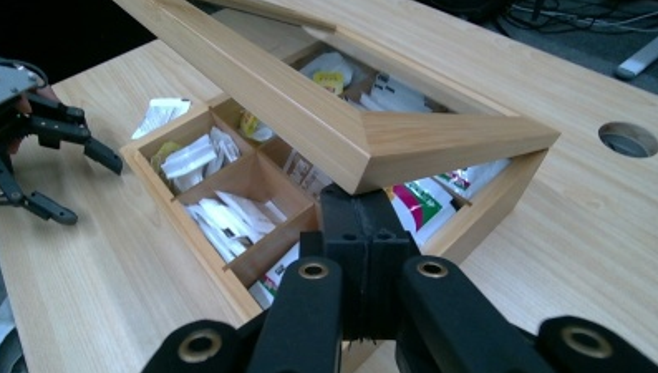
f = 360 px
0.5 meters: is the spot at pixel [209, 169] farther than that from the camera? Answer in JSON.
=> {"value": false}
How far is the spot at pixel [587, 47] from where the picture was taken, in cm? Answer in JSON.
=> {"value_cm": 158}
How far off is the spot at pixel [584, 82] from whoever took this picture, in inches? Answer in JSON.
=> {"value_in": 16}
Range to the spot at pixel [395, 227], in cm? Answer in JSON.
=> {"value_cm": 8}
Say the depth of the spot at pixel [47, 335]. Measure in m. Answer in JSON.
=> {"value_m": 0.27}
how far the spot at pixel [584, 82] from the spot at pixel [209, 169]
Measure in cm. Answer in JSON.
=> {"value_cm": 42}
